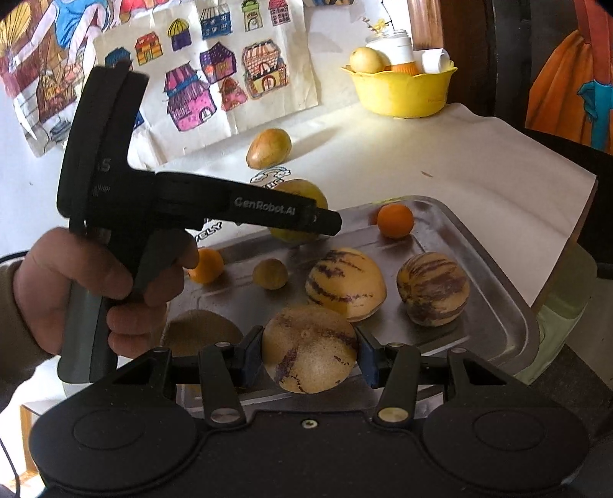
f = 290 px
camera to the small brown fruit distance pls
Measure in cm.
About 23.5 cm
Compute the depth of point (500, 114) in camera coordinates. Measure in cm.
About 57.0 cm
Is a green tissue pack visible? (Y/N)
N
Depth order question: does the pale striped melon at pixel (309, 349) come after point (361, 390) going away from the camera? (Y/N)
N
